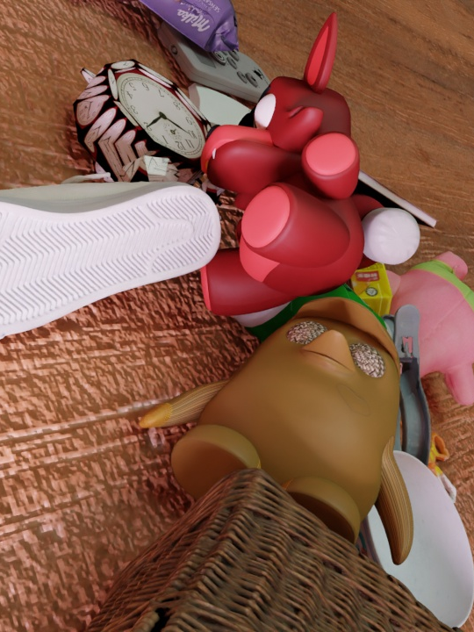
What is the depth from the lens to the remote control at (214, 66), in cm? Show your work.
Edges: (159, 39), (270, 82)
Actual size across the line of sight: about 12.7 cm
Apparent size = sqrt((270 - 159)^2 + (82 - 39)^2) = 119 px
Focal length: about 810 px
Distance from the camera = focal length * actual size / apparent size = 810 * 12.7 / 119 = 86.4 cm
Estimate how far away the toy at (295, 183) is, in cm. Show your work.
Edges: (333, 14), (217, 314)
Actual size across the line of sight: about 24.4 cm
Apparent size = sqrt((333 - 217)^2 + (314 - 14)^2) = 322 px
Distance from the camera = focal length * actual size / apparent size = 810 * 24.4 / 322 = 61.4 cm
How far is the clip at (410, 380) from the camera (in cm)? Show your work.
Edges: (402, 306), (415, 457)
Actual size across the line of sight: about 13.8 cm
Apparent size = sqrt((415 - 402)^2 + (457 - 306)^2) = 152 px
Distance from the camera = focal length * actual size / apparent size = 810 * 13.8 / 152 = 73.5 cm
